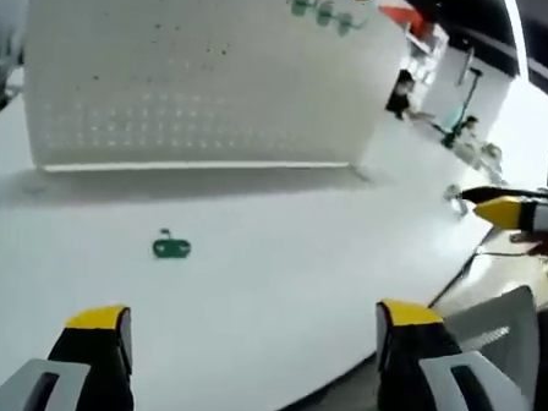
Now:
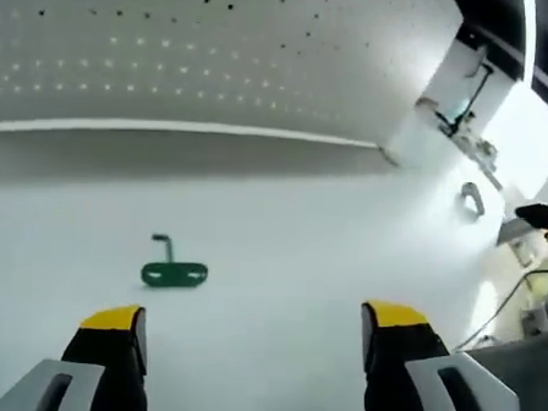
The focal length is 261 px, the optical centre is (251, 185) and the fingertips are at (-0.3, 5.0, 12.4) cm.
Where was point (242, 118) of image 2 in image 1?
[232, 155]
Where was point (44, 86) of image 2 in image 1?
[84, 142]
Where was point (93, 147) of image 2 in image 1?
[121, 182]
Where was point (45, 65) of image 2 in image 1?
[84, 128]
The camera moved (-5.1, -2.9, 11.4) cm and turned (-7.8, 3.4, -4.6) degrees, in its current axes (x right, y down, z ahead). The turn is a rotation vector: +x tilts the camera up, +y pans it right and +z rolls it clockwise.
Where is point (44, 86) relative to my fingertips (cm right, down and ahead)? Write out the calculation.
Match in image 1: (84, 142)
Lens distortion: too large to triangulate
Estimated depth: about 18.2 cm
Right of the camera: about -20.3 cm
Down from the camera: about -9.8 cm
Offset = (right, down, depth) - fingertips = (-20.3, -9.8, 18.2) - (-0.3, 5.0, 12.4) = (-20.0, -14.8, 5.8) cm
Is that point where the fingertips would close? no
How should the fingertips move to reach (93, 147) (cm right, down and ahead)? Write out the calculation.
Match in image 1: (121, 182)
Lens distortion: too large to triangulate
Estimated depth: about 22.3 cm
Right of the camera: about -15.7 cm
Down from the camera: about -3.8 cm
Offset = (right, down, depth) - fingertips = (-15.7, -3.8, 22.3) - (-0.3, 5.0, 12.4) = (-15.4, -8.8, 9.9) cm
Is that point where the fingertips would close? no
